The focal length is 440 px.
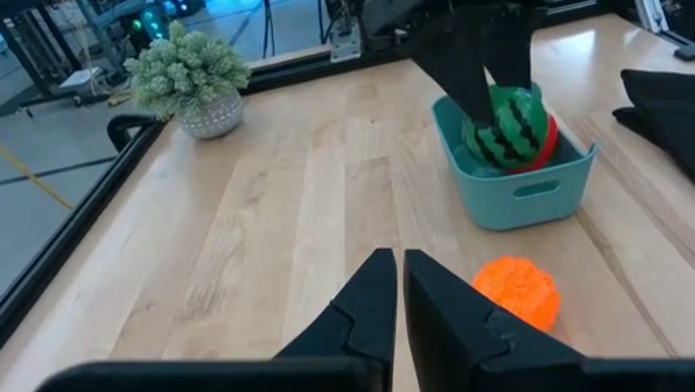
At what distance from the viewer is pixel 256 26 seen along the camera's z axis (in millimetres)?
4303

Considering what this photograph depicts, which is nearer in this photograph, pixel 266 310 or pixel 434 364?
pixel 434 364

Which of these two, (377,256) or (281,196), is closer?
(377,256)

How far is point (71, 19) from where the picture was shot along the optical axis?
13.665ft

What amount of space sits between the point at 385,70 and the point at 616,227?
1.472 feet

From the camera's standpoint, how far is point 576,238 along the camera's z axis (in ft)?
1.06

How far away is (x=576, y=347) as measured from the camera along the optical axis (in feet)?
0.84

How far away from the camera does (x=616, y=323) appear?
262mm

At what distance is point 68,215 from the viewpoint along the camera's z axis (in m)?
0.52

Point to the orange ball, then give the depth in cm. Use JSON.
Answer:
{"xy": [519, 286], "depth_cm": 25.9}

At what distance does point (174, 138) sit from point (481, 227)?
1.617 ft

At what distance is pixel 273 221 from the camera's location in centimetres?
43.7

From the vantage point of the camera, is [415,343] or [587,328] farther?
[587,328]

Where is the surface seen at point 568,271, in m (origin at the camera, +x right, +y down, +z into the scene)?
(0.154, 0.052, 0.301)

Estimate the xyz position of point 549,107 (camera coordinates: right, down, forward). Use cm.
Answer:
(22.5, -9.9, 48.3)

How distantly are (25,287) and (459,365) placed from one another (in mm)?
484

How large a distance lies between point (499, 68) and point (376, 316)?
0.32 m

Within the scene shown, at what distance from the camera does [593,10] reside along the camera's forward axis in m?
0.67
